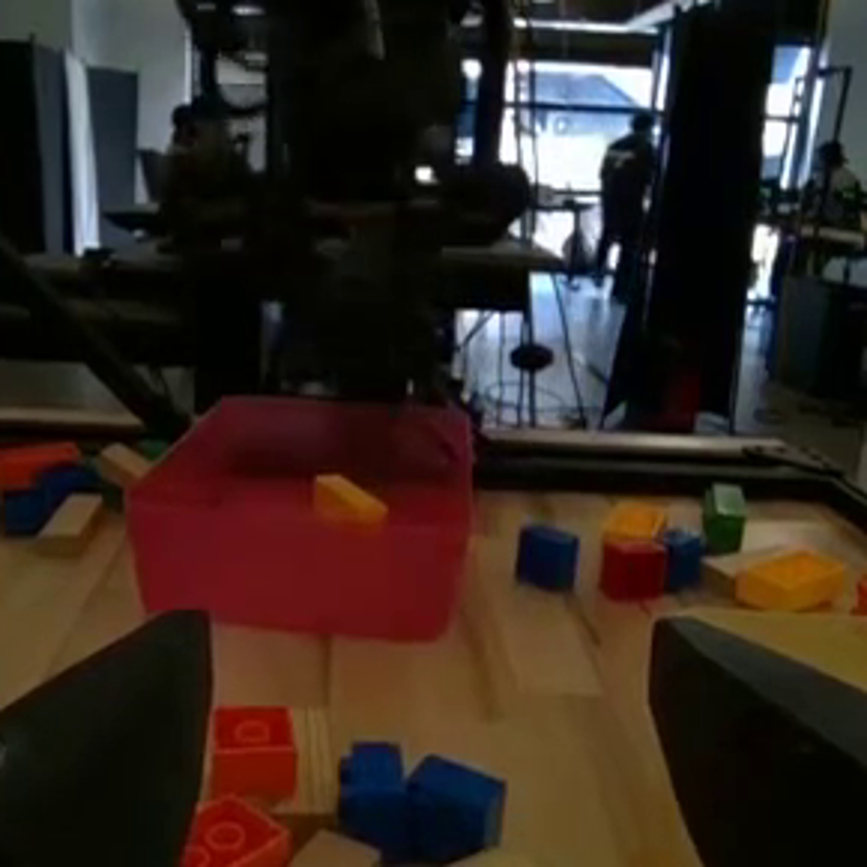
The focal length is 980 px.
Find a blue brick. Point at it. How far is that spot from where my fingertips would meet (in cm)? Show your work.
Where the fingertips would meet: pixel (446, 650), depth ≈ 10.9 cm
Blue brick: pixel (455, 796), depth ≈ 34.4 cm
Ahead = object depth - fingertip depth = 34.4 - 10.9 = 23.5 cm
Right of the fingertips ≈ 2.6 cm
Down from the fingertips ≈ 9.2 cm
Straight-line distance = sqrt(ahead^2 + right^2 + down^2) = sqrt(23.5^2 + 2.6^2 + 9.2^2) = 25.4 cm
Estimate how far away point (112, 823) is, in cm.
7.7
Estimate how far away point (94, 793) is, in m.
0.073
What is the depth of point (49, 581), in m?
0.568
